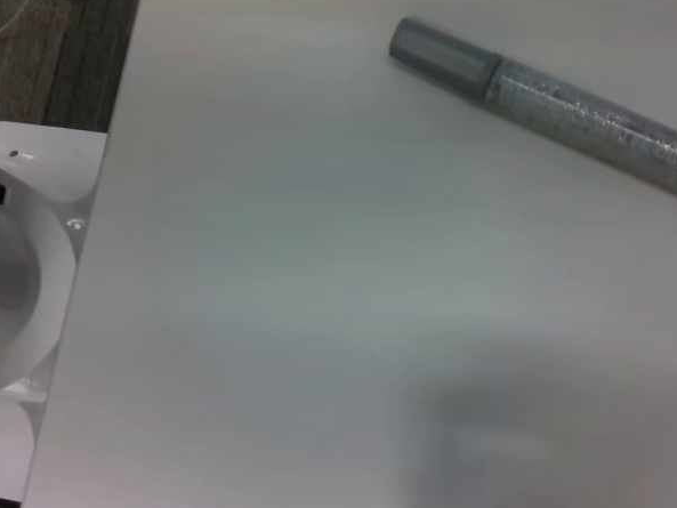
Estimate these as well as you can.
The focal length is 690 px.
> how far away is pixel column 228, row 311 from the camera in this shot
207 mm
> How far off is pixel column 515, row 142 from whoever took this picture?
210 mm
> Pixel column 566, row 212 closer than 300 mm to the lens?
yes
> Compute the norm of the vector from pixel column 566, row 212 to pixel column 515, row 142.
26 mm
